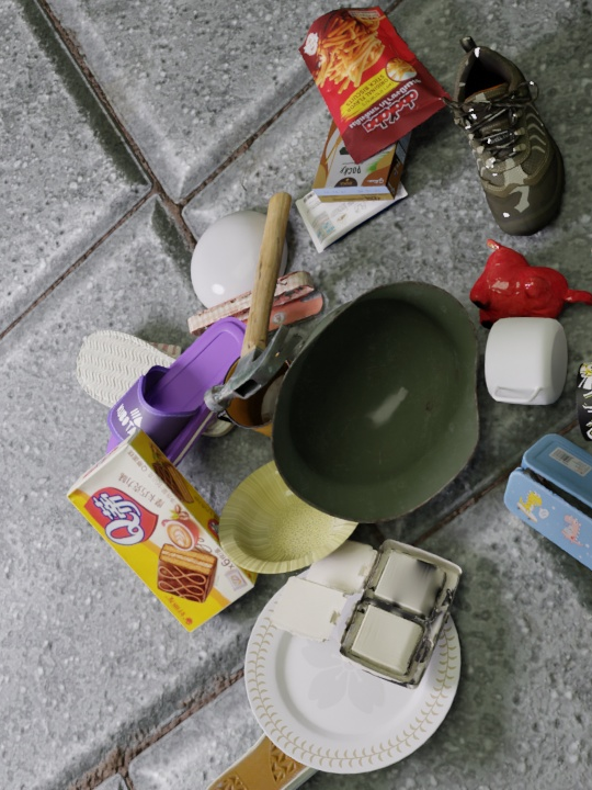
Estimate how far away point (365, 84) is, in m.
1.230
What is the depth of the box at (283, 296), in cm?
130.6
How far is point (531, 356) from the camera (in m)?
1.046
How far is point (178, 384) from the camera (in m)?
1.218
